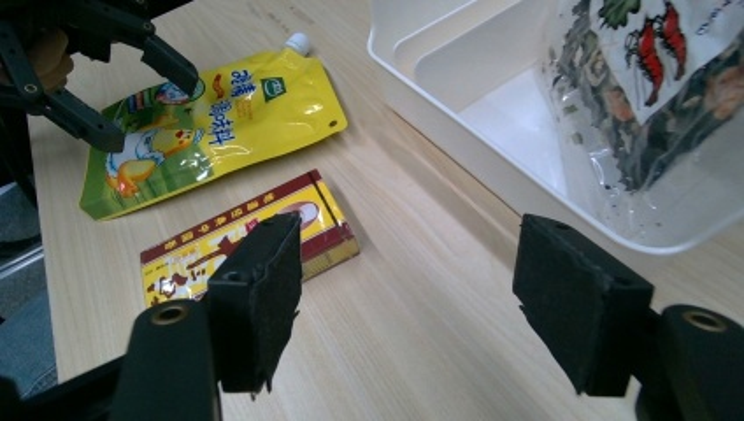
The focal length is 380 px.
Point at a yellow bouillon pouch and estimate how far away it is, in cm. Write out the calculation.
Location: (262, 109)
Edges: (88, 169), (328, 79)
Size in the image = sqrt((328 - 88)^2 + (169 - 79)^2) = 256 px
Physical size: about 20.0 cm
Depth = focal length * physical size / size in the image = 380 * 20.0 / 256 = 29.7 cm
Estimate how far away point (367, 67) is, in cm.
33.9
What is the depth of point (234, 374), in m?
0.070
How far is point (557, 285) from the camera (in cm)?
8.2
